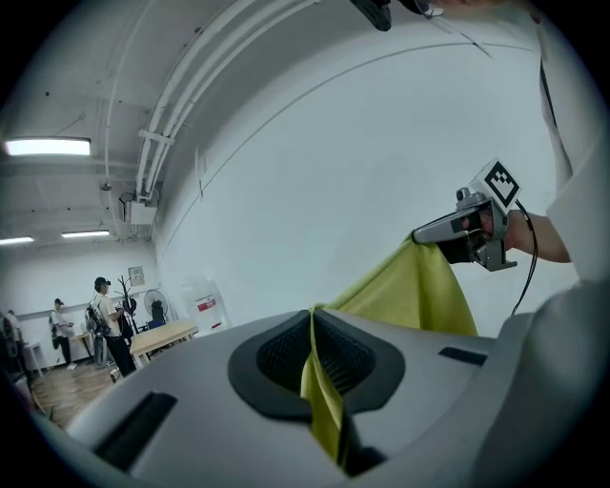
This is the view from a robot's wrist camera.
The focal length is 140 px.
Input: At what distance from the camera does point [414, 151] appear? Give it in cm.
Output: Roughly 43.0 centimeters.
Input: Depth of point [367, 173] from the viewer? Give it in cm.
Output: Maybe 53.3 centimeters.
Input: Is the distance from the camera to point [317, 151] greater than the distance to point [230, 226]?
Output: No
